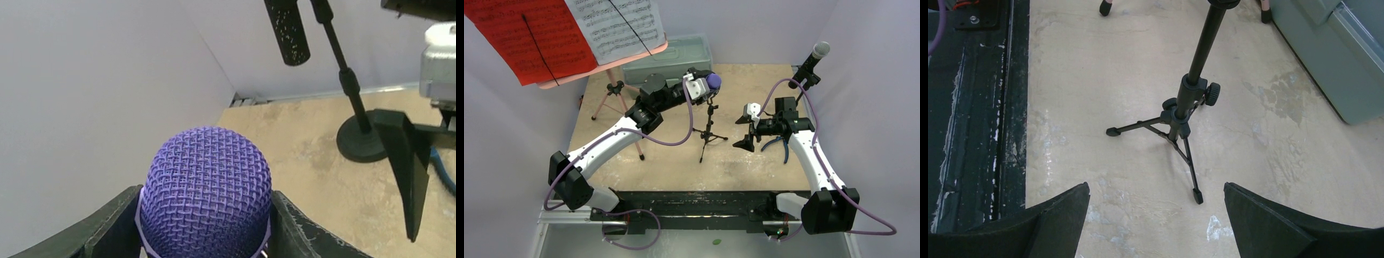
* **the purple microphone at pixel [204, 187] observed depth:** 11.4 centimetres.
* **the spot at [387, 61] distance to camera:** 69.9 centimetres.
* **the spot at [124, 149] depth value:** 66.8 centimetres.
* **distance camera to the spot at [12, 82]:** 52.0 centimetres.
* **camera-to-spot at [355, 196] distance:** 55.5 centimetres.
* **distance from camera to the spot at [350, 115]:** 67.7 centimetres.
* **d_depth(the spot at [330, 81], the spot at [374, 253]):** 31.7 centimetres.
